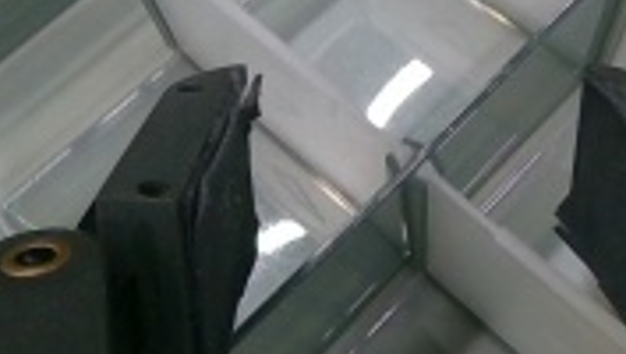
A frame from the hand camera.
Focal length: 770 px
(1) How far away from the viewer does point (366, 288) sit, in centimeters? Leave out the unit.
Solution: 11.8
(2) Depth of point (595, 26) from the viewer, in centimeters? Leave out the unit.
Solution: 11.5
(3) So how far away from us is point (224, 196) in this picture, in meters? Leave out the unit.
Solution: 0.080
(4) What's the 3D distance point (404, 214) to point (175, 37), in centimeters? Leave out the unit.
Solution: 6.6
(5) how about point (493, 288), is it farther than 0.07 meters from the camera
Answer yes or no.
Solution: Yes
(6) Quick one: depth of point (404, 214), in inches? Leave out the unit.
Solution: 4.1
